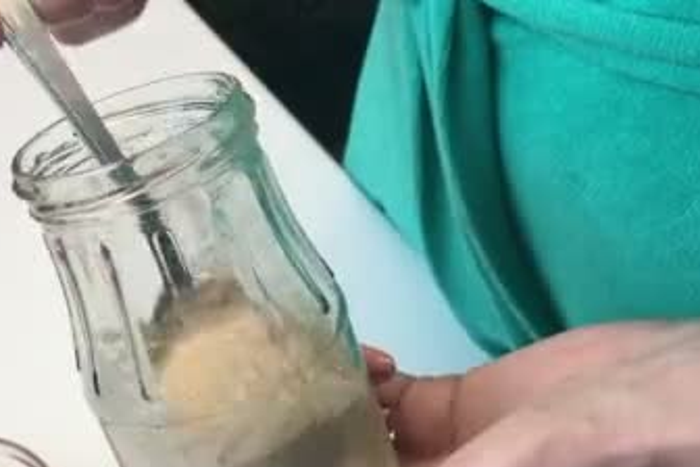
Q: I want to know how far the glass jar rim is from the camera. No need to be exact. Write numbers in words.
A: twenty-two inches
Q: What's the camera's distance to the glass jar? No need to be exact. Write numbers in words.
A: twenty-three inches
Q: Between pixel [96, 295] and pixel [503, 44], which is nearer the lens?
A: pixel [96, 295]
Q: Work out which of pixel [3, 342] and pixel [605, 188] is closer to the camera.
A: pixel [605, 188]
